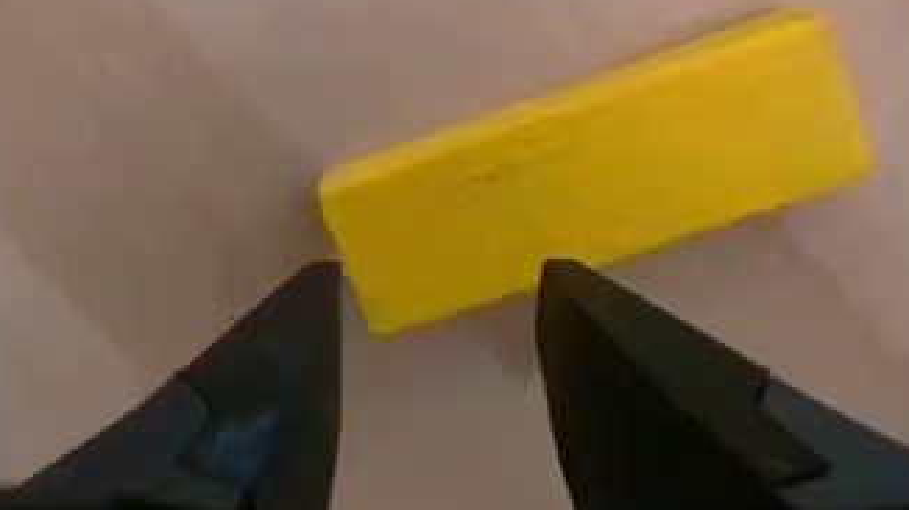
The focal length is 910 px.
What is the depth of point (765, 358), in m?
0.150
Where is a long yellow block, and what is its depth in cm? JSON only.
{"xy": [712, 135], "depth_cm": 12.9}
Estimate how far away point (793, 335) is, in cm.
14.9
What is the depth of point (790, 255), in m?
0.146
